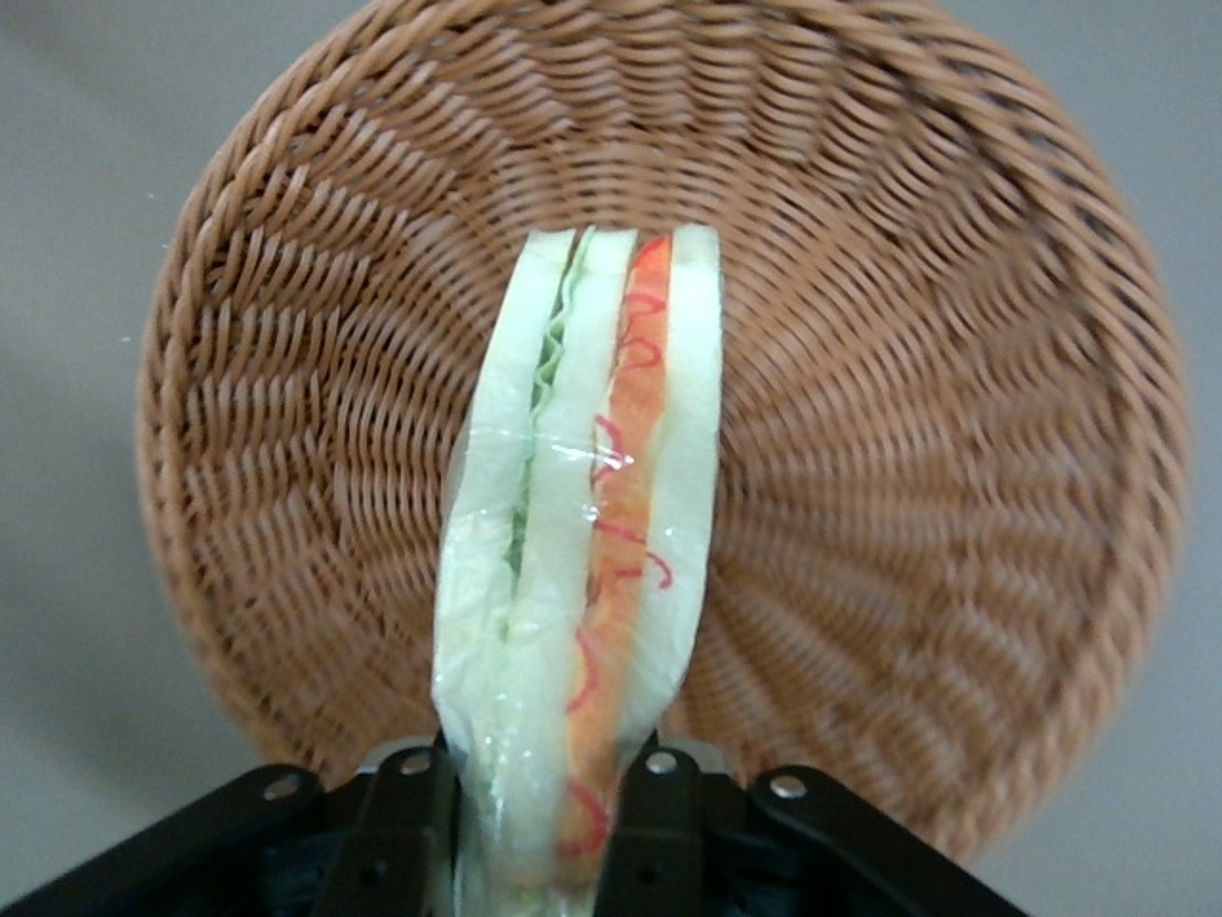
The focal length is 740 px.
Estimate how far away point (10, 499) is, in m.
0.29
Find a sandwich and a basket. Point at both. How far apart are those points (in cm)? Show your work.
Sandwich: pixel (583, 554), depth ~ 13.9 cm
Basket: pixel (896, 440), depth ~ 23.5 cm
Gap in the image plane ~ 9.9 cm
Depth gap = 23.5 - 13.9 = 9.6 cm
Straight-line distance = sqrt(gap in the image plane**2 + depth gap**2) = sqrt(9.9**2 + 9.6**2) = 13.8 cm
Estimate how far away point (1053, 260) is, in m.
0.19
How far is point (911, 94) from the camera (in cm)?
18.2
